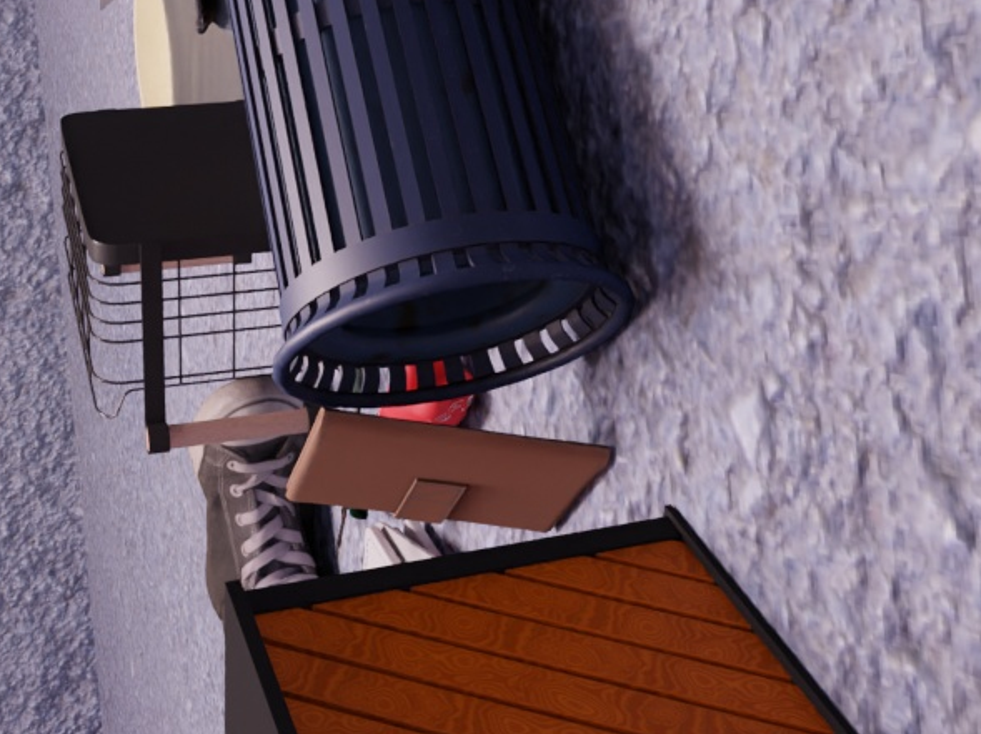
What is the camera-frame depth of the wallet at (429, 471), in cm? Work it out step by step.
Edge pixels: (300, 455), (586, 494)
True size across the view: about 12.2 cm
Size in the image = sqrt((586 - 300)^2 + (494 - 455)^2) = 289 px
Focal length: about 1530 px
Depth = focal length * true size / size in the image = 1530 * 12.2 / 289 = 64.6 cm
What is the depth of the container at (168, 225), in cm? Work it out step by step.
Edge pixels: (145, 106), (197, 442)
True size across the view: about 21.6 cm
Size in the image = sqrt((197 - 145)^2 + (442 - 106)^2) = 340 px
Depth = focal length * true size / size in the image = 1530 * 21.6 / 340 = 97.2 cm
